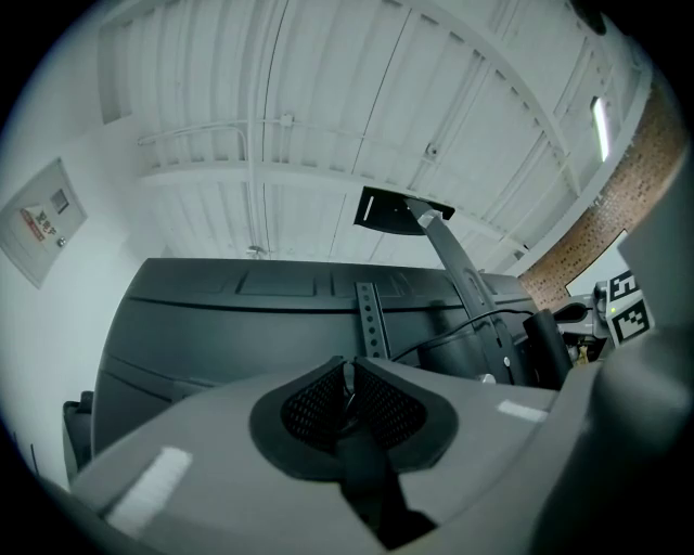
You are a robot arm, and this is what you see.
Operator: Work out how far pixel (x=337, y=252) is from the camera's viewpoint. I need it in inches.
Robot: 78.7 in.
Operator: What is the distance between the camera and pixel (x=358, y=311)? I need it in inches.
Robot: 9.8 in.
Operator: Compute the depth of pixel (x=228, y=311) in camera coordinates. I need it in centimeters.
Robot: 20.7 cm.
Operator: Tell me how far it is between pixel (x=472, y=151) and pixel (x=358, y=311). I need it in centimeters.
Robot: 185.7 cm.
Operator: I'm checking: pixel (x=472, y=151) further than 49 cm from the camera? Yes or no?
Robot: Yes.
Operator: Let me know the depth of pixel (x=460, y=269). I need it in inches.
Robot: 8.3 in.
